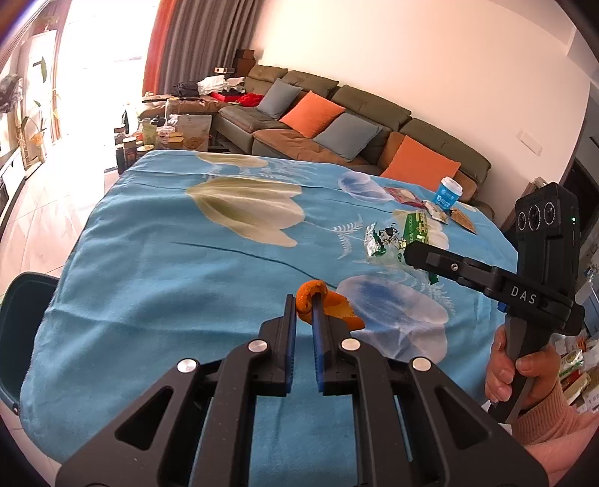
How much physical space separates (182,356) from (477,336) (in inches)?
12.51

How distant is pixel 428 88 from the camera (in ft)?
4.045

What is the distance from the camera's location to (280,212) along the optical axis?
0.264 metres

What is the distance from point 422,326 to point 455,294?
0.335 ft

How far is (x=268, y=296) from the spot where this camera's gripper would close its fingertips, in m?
0.054

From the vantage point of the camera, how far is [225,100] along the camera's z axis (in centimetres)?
201.6

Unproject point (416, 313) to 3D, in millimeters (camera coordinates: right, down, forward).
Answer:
(123, 78, 210)

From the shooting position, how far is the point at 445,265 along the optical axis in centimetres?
14.6

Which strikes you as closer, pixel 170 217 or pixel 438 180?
pixel 170 217

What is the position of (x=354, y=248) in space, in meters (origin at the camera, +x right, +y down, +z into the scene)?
(0.064, 0.011, 0.259)

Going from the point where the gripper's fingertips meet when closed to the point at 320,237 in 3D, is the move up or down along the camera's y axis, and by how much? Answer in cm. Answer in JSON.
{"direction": "up", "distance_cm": 3.7}

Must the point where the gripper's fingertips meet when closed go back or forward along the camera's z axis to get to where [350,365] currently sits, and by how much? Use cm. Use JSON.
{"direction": "back", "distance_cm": 5.8}

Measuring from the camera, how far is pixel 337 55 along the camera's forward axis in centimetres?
165.5

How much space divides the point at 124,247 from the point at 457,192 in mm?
605

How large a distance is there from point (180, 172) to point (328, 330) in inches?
11.31

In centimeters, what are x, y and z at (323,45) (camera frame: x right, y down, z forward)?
(24.5, -199.0, 171.0)

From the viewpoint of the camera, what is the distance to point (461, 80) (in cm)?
102.2

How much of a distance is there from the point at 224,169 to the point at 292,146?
1224 mm

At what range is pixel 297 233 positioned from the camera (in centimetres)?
24.9

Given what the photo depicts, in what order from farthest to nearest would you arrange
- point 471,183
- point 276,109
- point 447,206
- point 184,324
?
point 276,109 > point 471,183 > point 447,206 > point 184,324

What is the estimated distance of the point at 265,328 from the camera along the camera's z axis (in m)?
0.097

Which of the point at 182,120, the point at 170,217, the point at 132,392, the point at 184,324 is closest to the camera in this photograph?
the point at 132,392

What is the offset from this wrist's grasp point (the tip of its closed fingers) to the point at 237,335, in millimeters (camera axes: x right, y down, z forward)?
(-42, 31, 13)

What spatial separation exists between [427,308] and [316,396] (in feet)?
0.533

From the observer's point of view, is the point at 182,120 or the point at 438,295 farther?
the point at 182,120

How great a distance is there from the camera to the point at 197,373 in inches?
2.56

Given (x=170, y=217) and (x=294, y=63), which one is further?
(x=294, y=63)
